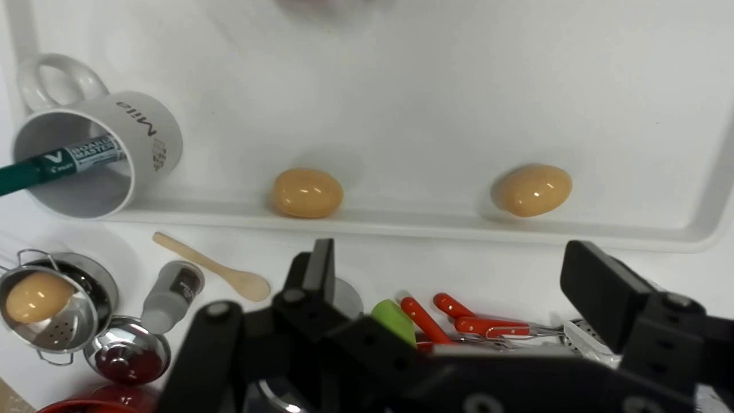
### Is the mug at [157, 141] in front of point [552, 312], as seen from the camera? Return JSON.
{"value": true}

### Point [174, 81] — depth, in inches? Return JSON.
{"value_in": 14.3}

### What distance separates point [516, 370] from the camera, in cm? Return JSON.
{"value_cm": 9.2}

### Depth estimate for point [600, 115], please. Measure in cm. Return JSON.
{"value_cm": 38.6}

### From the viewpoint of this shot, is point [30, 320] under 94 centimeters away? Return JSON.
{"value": true}

